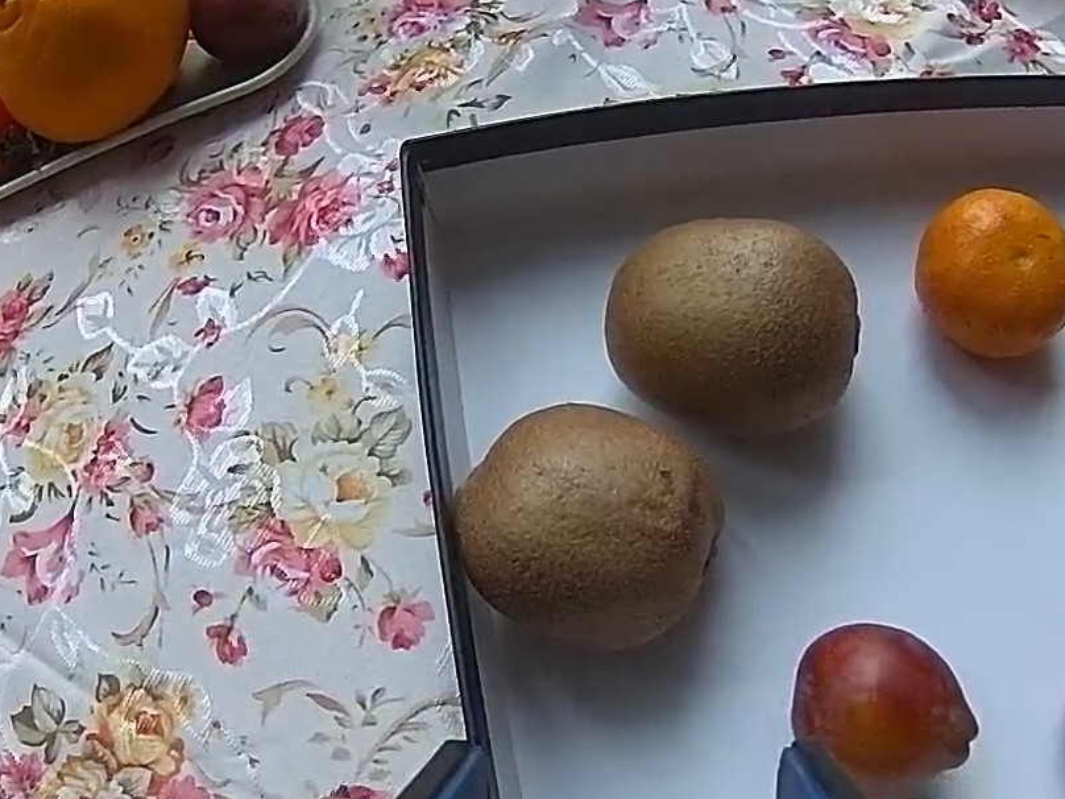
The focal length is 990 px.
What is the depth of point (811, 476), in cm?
23.5
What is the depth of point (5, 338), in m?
0.251
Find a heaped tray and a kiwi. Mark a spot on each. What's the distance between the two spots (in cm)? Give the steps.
Heaped tray: pixel (994, 510), depth ≈ 23.2 cm
Kiwi: pixel (592, 516), depth ≈ 18.4 cm
Difference across the image ≈ 9.7 cm
Depth difference = 23.2 - 18.4 = 4.8 cm
Straight-line distance = √(difference across the image² + depth difference²) = √(9.7² + 4.8²) = 10.8 cm
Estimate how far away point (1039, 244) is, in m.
0.216
